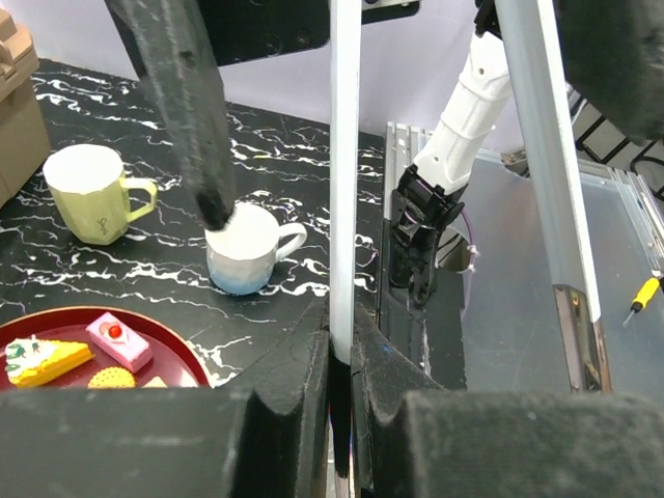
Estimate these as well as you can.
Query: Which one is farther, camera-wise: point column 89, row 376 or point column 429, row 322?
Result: Probably point column 429, row 322.
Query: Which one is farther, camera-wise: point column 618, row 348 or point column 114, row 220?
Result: Probably point column 618, row 348.
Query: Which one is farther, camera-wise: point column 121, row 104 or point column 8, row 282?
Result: Probably point column 121, row 104.
